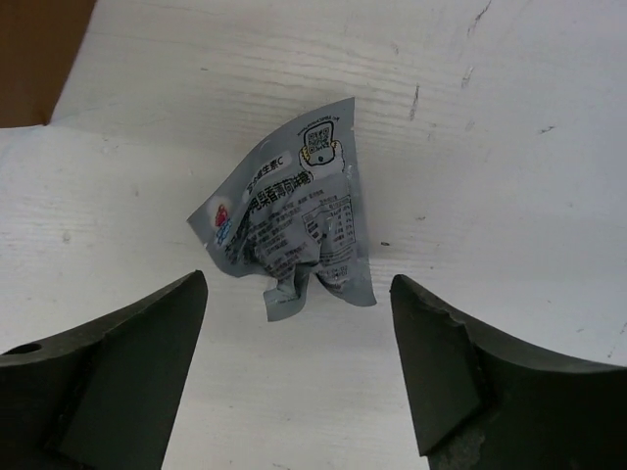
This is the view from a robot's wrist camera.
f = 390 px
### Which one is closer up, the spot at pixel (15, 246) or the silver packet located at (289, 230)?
The silver packet located at (289, 230) is closer.

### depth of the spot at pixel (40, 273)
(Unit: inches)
Around 8.1 inches.

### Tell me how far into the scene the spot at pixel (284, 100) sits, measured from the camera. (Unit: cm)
I'd say 17.6 centimeters.

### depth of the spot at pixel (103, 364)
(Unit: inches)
It's about 3.1 inches away.

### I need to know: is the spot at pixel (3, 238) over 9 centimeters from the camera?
yes

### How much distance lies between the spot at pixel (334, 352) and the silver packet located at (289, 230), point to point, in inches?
Somewhere around 3.4 inches.

